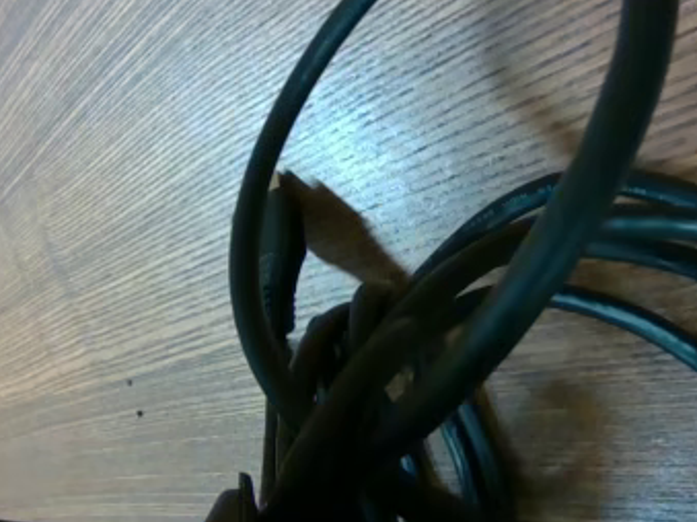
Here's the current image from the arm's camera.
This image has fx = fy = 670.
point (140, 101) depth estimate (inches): 9.2
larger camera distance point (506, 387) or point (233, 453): point (233, 453)
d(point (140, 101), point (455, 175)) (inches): 5.0
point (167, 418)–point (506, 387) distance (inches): 6.1
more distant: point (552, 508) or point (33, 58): point (33, 58)
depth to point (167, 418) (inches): 10.5
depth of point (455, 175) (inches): 6.5
